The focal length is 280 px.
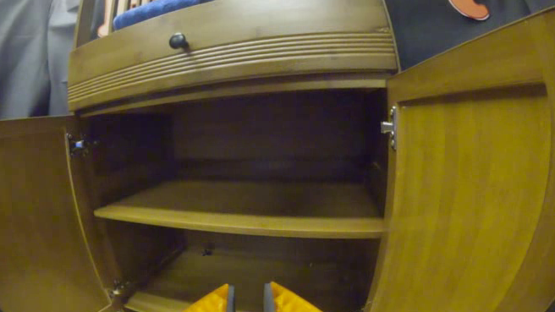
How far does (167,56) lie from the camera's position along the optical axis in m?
0.340

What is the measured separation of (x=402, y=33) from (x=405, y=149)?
611 millimetres

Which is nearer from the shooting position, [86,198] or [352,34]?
[352,34]

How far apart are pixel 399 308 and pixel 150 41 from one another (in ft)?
1.680

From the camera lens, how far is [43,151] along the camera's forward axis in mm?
322

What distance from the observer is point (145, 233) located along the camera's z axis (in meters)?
0.571

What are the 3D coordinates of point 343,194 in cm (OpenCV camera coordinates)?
(13.1, 8.3, 52.1)

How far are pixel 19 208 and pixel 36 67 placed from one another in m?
0.647

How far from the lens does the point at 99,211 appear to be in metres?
0.423

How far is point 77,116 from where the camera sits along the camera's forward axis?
389 mm

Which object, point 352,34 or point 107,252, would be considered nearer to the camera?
point 352,34

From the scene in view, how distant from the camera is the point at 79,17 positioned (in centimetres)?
38.8

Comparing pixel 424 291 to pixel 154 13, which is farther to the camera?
pixel 154 13

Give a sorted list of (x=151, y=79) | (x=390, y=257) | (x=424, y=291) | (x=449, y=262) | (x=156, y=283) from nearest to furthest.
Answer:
1. (x=449, y=262)
2. (x=424, y=291)
3. (x=390, y=257)
4. (x=151, y=79)
5. (x=156, y=283)

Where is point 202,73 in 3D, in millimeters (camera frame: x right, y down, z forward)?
(-95, -125, 331)

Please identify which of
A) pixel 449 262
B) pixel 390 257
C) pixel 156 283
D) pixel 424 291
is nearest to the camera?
pixel 449 262

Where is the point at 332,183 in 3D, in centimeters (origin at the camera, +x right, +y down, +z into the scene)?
(12.3, 6.9, 59.5)

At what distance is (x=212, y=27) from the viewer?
327 mm

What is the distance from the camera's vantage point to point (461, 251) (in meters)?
0.138

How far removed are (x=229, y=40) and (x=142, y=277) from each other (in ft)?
1.985

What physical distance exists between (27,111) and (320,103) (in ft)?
2.759

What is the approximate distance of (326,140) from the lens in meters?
0.620
